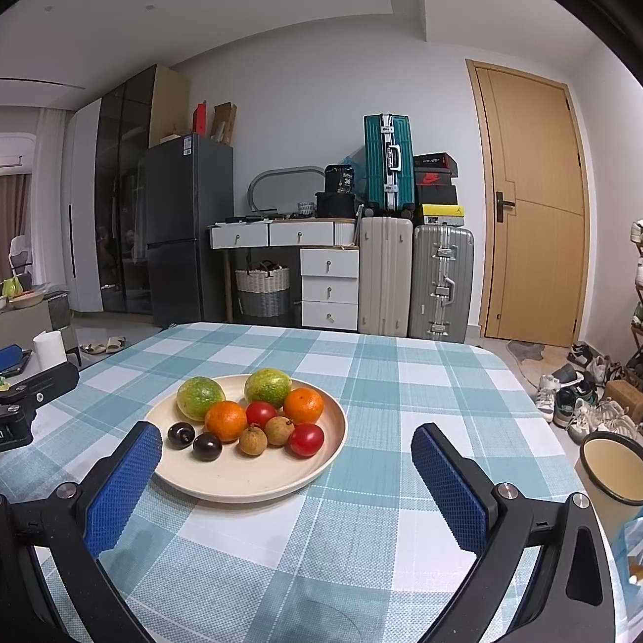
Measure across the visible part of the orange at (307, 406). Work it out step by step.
True size ≈ 4.0 cm
Opposite edges: (283, 406), (323, 406)
Size in pixels = 323 − 283 = 40 px
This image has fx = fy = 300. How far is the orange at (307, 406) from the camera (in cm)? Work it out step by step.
Distance from the camera = focal length × true size ÷ size in pixels = 300 × 4.0 ÷ 40 = 30.0 cm
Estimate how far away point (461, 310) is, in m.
1.465
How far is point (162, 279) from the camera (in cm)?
209.6
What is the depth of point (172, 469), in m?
0.238
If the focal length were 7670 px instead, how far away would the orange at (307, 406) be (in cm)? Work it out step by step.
Distance from the camera = focal length × true size ÷ size in pixels = 7670 × 4.0 ÷ 40 = 767.0 cm
